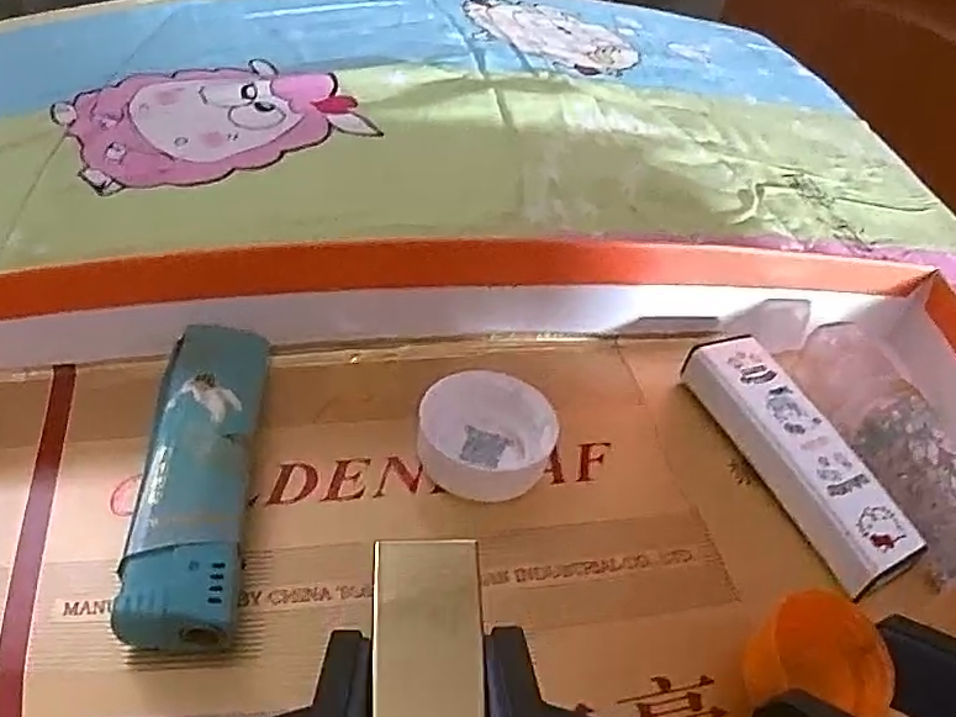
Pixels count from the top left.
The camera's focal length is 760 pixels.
Question: Project the centers of the teal lighter at pixel (180, 560) and the orange cap at pixel (818, 643) onto the image's horizontal axis. Which end of the resulting interval, left or right, comes from the orange cap at pixel (818, 643)?
Answer: Right.

Question: If x runs from the photo's left edge rightward, is the teal lighter at pixel (180, 560)'s x minus the orange cap at pixel (818, 643)'s x negative?
Answer: Yes.

Question: If you stood beside the camera facing the same way as the lens, which side is the cartoon sheep cloth at pixel (194, 126) on, right or left?
Answer: Left.

